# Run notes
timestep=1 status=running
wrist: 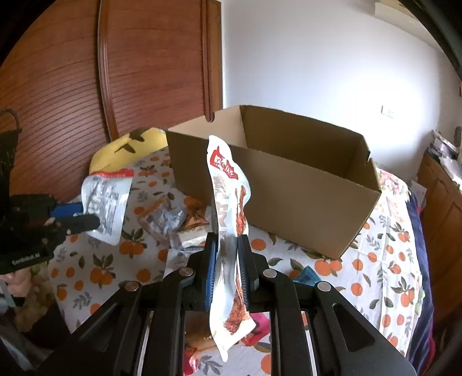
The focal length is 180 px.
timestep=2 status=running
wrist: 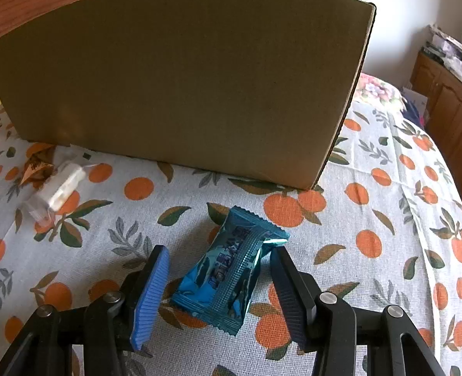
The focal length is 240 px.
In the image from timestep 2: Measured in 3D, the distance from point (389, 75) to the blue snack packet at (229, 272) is 211.8 cm.
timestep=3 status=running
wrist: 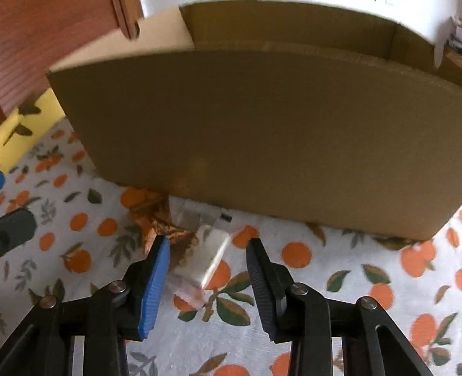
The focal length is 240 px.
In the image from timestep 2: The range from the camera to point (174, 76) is 10.9 cm.
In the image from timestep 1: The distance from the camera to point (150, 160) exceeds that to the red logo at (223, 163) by 30.9 cm.
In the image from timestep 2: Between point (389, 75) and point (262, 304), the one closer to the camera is point (262, 304).
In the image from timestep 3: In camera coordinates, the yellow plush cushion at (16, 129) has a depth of 40.2 cm.
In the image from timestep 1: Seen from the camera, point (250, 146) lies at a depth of 44.8 cm.
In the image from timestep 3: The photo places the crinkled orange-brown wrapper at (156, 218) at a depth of 17.3 cm.
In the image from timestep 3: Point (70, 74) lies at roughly 11.1 cm from the camera.
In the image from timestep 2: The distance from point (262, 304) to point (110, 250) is 8.9 cm.
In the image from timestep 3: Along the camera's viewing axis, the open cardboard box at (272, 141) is 11.6 cm out.
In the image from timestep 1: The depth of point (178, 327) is 4.5 cm.
